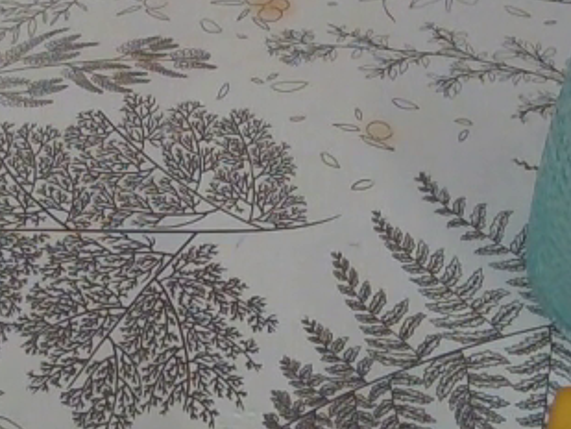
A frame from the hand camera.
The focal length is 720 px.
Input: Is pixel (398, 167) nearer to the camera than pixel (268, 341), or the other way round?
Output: Pixel (268, 341)
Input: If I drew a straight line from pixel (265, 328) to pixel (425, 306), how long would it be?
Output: 41 millimeters
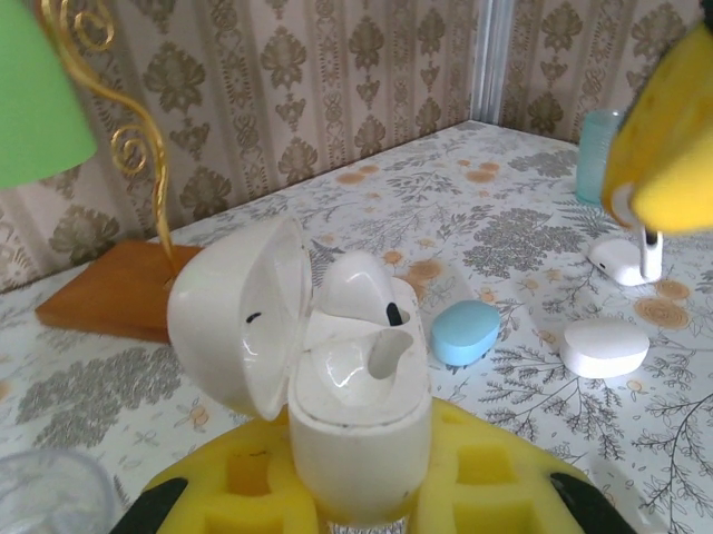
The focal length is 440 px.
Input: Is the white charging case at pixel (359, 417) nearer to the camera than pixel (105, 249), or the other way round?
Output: The white charging case at pixel (359, 417)
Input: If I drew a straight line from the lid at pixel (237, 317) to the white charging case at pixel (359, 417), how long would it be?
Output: 20 millimeters
